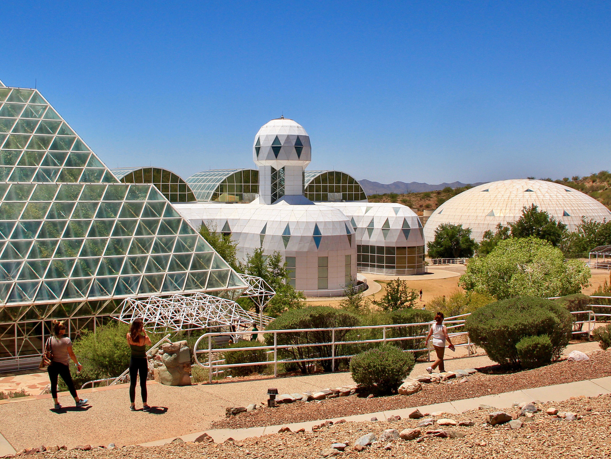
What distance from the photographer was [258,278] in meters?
25.8

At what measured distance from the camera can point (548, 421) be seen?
771cm

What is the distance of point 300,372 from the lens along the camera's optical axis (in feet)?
44.9

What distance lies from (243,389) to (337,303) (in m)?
22.7

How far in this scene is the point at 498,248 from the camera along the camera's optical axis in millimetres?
28620

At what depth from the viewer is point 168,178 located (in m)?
49.0

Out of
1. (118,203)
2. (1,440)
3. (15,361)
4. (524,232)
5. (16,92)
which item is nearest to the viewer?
(1,440)

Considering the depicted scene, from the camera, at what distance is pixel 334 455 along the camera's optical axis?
694 cm

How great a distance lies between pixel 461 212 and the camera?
6113 cm

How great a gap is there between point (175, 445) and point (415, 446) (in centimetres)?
311

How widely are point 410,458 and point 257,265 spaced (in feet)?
81.4

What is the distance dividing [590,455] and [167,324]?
44.8 feet

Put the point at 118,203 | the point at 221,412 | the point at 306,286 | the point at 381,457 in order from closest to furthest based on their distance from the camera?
the point at 381,457 → the point at 221,412 → the point at 118,203 → the point at 306,286

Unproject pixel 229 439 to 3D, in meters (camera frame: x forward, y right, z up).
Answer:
(8.09, -1.00, -2.76)

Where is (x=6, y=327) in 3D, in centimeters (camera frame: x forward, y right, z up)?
(1902, -929, -303)

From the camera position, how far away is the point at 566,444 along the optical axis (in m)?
6.87

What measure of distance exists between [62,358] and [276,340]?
423 centimetres

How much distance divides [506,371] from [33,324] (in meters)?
14.5

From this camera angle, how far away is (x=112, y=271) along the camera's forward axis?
21.2m

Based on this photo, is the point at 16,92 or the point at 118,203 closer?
the point at 118,203

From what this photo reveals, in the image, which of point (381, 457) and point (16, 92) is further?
point (16, 92)

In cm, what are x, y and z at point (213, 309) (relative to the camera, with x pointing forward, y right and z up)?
(1992, -297, -257)

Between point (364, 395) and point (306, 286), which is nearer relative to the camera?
point (364, 395)
